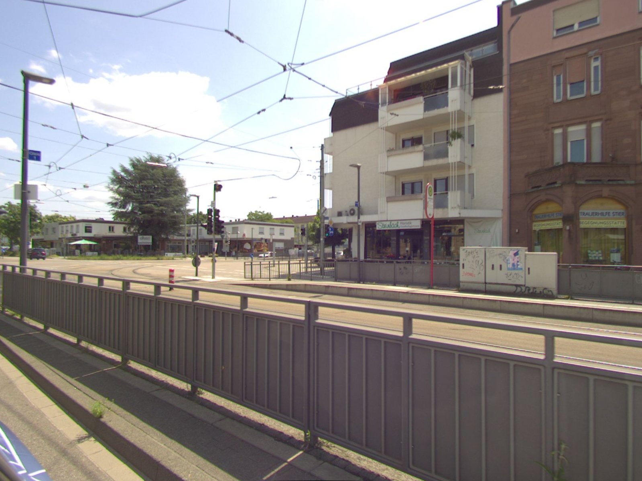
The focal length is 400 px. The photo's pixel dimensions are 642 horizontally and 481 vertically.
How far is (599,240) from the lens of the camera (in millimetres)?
18872

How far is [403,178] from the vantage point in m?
26.0

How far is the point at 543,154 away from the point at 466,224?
5205 millimetres

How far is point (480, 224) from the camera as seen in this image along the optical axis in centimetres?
2259

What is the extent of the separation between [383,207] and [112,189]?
202 ft

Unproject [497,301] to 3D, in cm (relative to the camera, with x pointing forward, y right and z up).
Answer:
(1035, 456, -153)

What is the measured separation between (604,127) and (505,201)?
540 centimetres

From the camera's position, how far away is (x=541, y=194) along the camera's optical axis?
2020 centimetres

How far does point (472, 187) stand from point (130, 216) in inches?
2536

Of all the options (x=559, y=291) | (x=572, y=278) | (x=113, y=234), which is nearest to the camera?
(x=559, y=291)

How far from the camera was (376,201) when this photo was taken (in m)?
27.1

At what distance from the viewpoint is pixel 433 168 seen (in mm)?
24500

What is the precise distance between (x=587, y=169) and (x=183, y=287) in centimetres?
1806

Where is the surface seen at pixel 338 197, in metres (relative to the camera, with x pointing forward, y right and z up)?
(29.23, 1.31, 3.10)

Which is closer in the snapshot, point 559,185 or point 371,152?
point 559,185

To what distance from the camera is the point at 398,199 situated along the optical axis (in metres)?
24.0

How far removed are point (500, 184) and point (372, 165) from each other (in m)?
8.60

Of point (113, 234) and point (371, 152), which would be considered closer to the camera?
point (371, 152)

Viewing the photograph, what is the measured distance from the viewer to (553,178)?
63.0 ft

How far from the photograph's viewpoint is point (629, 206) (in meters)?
18.1

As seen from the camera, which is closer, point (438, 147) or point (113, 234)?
point (438, 147)

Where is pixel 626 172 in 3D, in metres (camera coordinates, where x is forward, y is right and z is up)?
(18.07, 13.85, 2.97)

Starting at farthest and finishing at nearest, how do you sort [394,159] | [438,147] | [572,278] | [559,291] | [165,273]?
[394,159]
[438,147]
[165,273]
[572,278]
[559,291]
